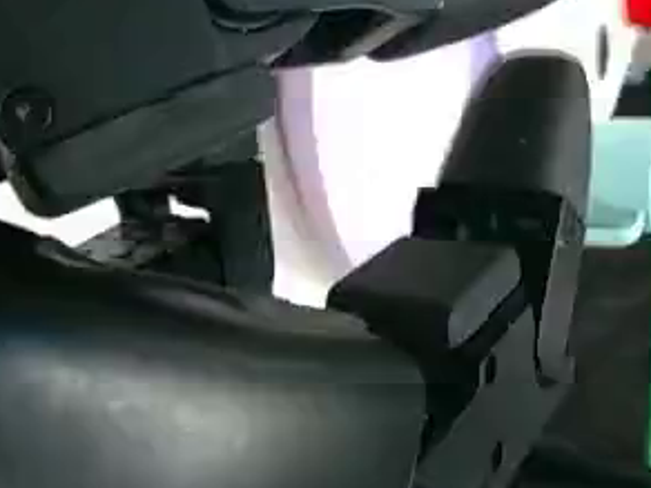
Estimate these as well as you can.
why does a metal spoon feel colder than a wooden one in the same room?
metal conducts heat away from your hand faster than wood does.

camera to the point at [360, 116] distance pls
14.9 inches

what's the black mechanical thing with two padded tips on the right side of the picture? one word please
gripper

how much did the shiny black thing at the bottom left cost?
i can't tell its price from a photo.

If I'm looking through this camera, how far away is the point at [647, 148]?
21.0 inches

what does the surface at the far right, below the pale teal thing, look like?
dark and plain

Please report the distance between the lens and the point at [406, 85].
16.3 inches

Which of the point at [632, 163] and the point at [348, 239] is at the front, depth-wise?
the point at [348, 239]

